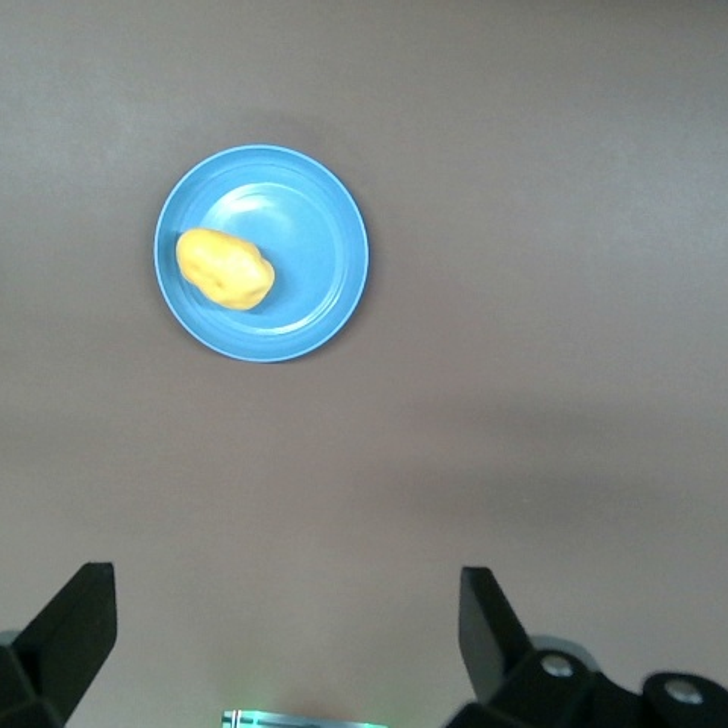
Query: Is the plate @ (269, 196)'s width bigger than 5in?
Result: Yes
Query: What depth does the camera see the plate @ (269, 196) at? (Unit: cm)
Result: Approx. 54.8cm
